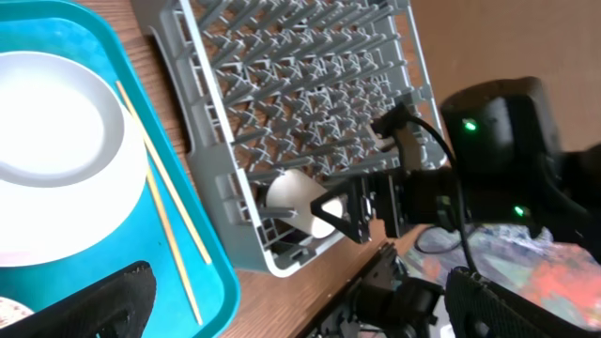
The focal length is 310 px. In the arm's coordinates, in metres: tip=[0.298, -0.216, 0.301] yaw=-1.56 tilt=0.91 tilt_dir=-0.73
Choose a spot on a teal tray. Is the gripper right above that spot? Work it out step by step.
Teal tray: at (65, 27)
Spot straight below the gripper: (112, 234)
Offset right in the picture: about -0.066 m
Offset up in the picture: about 0.216 m
Picture right, in the arm's axes = (cos(yaw), sin(yaw)) = (cos(-1.56), sin(-1.56)) = (0.011, -1.000)
Picture up, in the arm's axes = (-sin(yaw), cos(yaw)) = (1.000, 0.011)
Move = offset right * picture right + offset up * picture up = -0.066 * (0.011, -1.000) + 0.216 * (1.000, 0.011) = (0.215, 0.068) m
Goal = tip + move = (0.298, -0.216) + (0.215, 0.068) = (0.513, -0.148) m
Length of the move = sqrt(0.215^2 + 0.068^2) = 0.225 m
Lined up (within 0.02 m)? 0.225 >= 0.02, so no
